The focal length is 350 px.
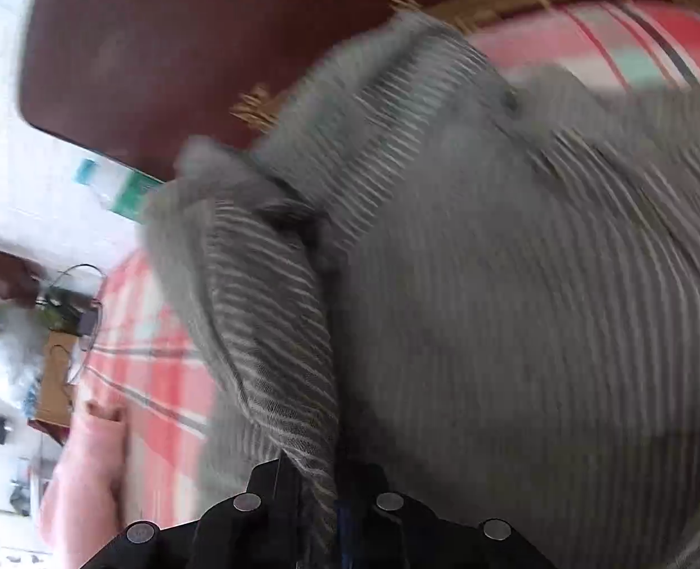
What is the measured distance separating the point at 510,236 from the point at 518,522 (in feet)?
0.278

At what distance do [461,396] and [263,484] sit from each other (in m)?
0.062

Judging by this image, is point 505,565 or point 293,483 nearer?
point 505,565

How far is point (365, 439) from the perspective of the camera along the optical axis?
0.110 meters

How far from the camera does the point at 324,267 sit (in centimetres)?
15.5

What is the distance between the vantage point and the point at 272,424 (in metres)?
0.090

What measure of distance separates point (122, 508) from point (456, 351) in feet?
1.214

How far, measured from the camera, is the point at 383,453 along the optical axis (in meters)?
0.104

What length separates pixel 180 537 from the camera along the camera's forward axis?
0.179ft

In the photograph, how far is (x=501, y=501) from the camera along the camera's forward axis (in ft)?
0.246

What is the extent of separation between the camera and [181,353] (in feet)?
0.845

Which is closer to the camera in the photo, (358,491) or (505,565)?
(505,565)

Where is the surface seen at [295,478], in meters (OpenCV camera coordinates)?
(-0.014, 0.050, 0.080)

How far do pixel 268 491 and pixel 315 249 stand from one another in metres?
0.109

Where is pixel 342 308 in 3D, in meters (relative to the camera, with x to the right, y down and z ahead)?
(-0.003, 0.009, 0.140)

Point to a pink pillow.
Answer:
(84, 485)

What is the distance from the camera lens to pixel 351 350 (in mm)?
128

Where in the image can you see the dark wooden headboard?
(179, 39)

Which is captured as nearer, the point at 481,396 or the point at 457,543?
the point at 457,543
